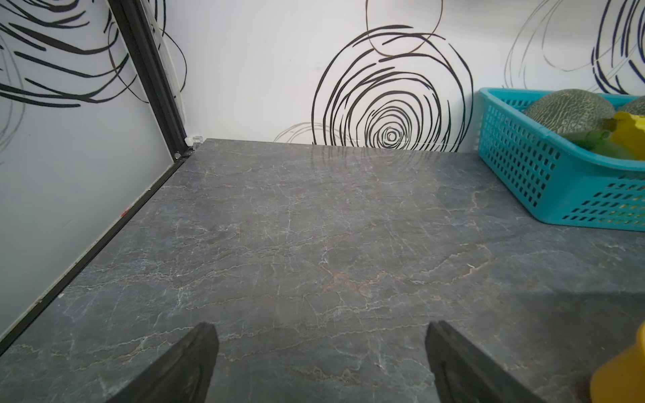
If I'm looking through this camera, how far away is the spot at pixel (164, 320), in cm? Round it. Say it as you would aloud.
nineteen centimetres
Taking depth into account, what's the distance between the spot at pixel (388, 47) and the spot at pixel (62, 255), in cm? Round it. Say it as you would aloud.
fifty-one centimetres
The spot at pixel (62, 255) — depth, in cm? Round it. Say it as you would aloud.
twenty-six centimetres
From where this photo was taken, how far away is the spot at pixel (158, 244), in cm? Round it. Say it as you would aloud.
twenty-five centimetres
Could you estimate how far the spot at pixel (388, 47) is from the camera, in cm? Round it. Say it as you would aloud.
thirty-seven centimetres
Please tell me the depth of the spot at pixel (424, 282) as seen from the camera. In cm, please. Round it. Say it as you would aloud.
twenty-three centimetres
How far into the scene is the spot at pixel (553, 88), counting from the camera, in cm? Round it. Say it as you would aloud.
thirty-nine centimetres
